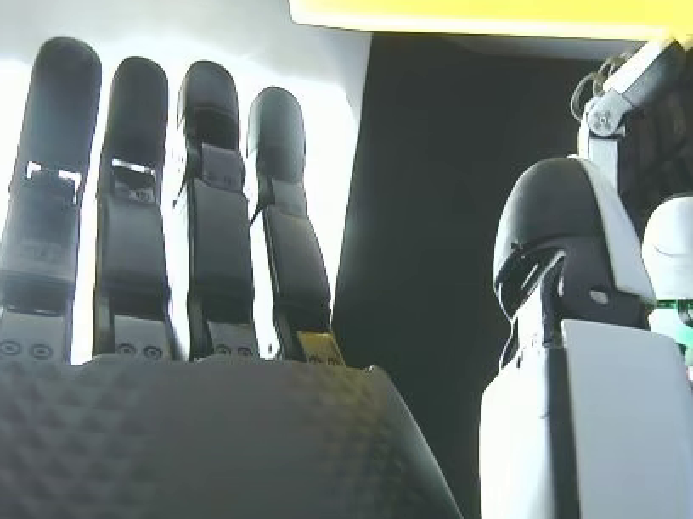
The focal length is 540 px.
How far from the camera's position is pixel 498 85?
686 mm

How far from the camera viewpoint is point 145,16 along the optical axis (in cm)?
42.5

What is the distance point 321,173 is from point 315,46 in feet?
0.41

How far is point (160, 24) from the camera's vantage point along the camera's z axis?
17.12 inches

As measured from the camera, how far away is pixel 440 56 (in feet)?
2.17

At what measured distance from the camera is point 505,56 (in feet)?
2.25

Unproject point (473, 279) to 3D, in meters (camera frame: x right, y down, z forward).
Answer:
(0.162, 0.026, 0.701)

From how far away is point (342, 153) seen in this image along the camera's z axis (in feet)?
1.95

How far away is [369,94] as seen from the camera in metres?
0.62

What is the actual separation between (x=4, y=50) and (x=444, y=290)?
1.708ft

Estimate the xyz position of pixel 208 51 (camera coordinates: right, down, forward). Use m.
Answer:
(-0.118, -0.176, 0.468)

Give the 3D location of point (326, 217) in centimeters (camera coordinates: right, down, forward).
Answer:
(-2.2, -4.4, 59.3)

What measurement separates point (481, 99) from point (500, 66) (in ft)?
0.15

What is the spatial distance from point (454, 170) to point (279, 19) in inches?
10.84

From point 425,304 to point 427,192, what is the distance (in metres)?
0.14

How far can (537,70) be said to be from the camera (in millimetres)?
688

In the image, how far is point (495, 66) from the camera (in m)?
0.68
